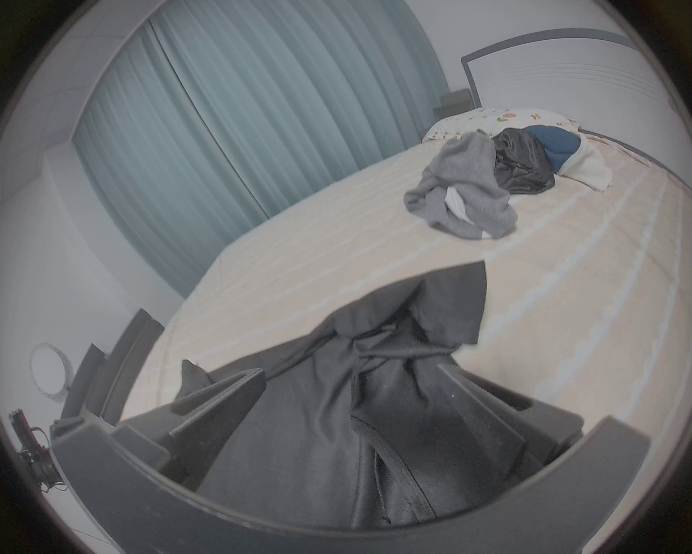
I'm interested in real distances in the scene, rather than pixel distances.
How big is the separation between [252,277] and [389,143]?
1275 millimetres

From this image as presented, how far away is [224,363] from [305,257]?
0.277m

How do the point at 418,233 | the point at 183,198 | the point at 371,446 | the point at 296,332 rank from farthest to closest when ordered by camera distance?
the point at 183,198 → the point at 418,233 → the point at 296,332 → the point at 371,446

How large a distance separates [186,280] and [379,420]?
2.411m

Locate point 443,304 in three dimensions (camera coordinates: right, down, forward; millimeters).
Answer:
(91, 26, 160)

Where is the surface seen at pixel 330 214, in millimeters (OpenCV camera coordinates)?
(-47, -199, 582)

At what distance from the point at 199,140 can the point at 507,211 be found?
69.10 inches

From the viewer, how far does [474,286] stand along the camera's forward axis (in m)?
0.146

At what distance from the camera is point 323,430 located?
14.4cm

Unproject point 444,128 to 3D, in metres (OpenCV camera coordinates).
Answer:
(0.500, -0.747, 0.719)

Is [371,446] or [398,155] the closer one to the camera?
[371,446]

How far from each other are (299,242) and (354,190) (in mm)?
323

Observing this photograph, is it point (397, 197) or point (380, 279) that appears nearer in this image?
point (380, 279)

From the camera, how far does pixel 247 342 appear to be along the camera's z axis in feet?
0.964

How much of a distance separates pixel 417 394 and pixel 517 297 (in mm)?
142

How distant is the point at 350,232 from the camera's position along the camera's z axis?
1.371 ft

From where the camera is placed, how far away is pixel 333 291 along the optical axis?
294 mm

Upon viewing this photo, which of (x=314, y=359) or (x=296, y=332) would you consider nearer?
(x=314, y=359)

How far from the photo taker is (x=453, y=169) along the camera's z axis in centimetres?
25.1

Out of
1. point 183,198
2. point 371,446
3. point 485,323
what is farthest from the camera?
point 183,198

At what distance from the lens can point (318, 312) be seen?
0.271 meters

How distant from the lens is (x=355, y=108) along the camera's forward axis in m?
0.976

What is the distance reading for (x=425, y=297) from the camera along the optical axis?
0.174 meters
